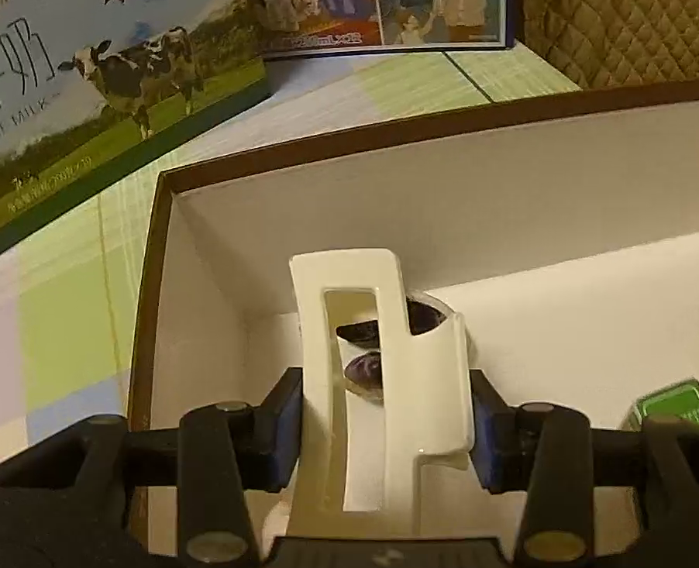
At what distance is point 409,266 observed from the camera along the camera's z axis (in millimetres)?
293

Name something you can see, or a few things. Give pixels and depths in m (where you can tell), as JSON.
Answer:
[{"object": "white hair clip", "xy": [377, 369]}, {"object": "desk", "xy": [39, 338], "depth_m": 0.337}, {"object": "green packet", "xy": [679, 407]}]

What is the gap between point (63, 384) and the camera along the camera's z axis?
314mm

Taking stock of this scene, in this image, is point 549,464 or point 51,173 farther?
point 51,173

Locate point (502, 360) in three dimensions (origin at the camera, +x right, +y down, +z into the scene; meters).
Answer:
(0.076, 0.039, 0.282)

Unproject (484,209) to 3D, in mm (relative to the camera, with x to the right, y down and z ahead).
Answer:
(63, -35, 265)

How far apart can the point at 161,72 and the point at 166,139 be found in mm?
55

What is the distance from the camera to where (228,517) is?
0.071 m

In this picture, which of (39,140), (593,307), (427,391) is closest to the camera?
(427,391)

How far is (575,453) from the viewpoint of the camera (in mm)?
84

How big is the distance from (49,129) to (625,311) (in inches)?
14.84

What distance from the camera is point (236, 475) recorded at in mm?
82

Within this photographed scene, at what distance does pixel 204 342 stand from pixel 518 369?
0.151 meters

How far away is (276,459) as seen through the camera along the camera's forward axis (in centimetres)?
10.9

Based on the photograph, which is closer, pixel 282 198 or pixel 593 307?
pixel 282 198

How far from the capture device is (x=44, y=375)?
32.0 centimetres

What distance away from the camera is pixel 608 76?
0.624m

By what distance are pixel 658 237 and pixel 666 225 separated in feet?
0.033
